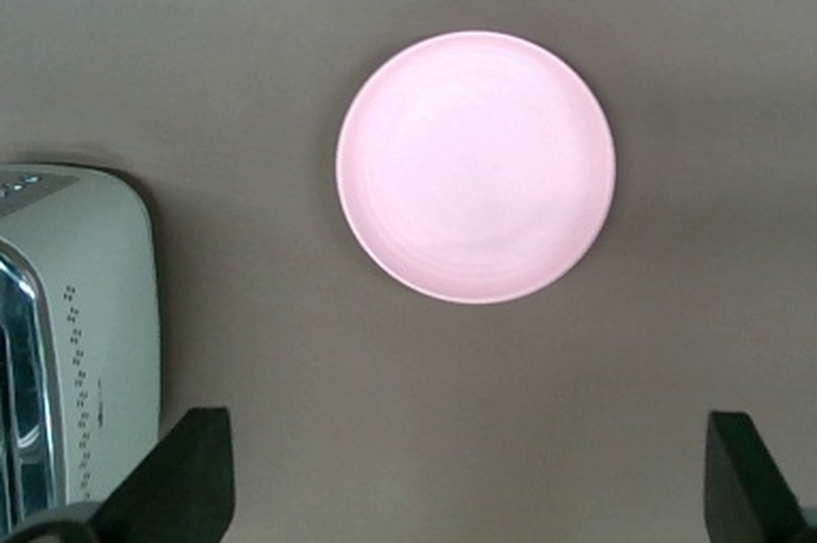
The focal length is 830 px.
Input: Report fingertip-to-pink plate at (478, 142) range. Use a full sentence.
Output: From the end effector fingertips to the pink plate at (478, 142) it is 44.8 centimeters.
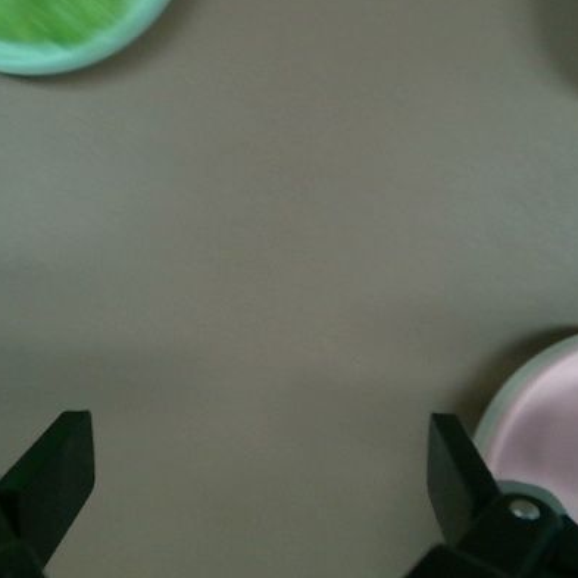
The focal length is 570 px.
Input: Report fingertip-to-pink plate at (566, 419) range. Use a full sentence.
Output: From the end effector fingertips to the pink plate at (566, 419) it is 25.6 centimeters.
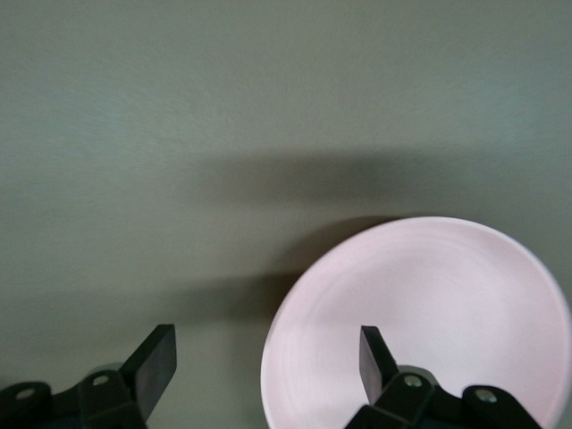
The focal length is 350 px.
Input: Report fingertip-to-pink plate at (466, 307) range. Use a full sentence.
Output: From the end effector fingertips to the pink plate at (466, 307) it is 14.7 centimeters.
